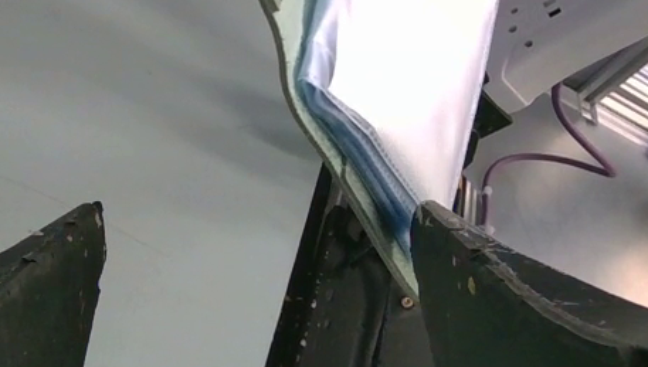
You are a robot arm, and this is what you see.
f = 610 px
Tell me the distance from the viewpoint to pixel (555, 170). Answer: 71.0 centimetres.
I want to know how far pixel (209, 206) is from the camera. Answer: 47.9 centimetres.
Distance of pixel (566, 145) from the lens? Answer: 75.0 centimetres.
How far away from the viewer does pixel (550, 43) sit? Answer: 43.2 centimetres.
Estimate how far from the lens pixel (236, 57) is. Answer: 58.1 centimetres.
